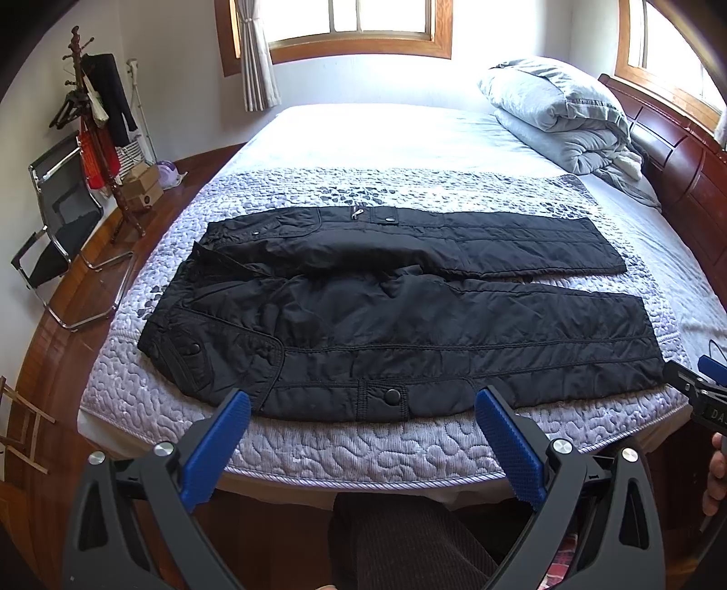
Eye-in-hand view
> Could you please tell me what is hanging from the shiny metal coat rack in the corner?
The coat rack is actually brown and looks wooden, and it has dark, red and pale items hanging from it.
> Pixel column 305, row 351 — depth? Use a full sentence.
The distance from the camera to pixel column 305, row 351 comes out to 13.8 inches.
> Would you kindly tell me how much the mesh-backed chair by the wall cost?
I'm sorry, but the photo can't show what the chair cost.
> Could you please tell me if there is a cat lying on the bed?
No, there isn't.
